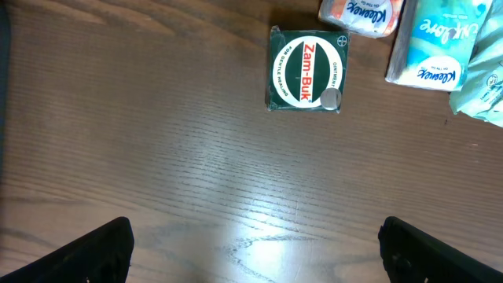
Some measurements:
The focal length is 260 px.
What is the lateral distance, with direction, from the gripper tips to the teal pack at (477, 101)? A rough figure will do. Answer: right by 18 cm
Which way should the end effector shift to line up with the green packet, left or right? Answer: right
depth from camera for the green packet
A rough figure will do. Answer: 20 cm
